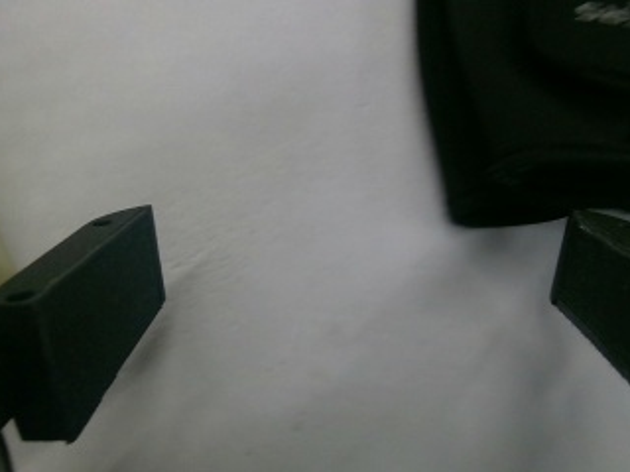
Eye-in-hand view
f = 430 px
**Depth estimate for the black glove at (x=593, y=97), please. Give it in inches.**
3.9

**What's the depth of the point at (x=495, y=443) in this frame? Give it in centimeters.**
9.6

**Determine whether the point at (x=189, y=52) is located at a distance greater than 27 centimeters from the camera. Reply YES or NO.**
NO

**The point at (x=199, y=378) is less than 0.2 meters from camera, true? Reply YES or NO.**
YES

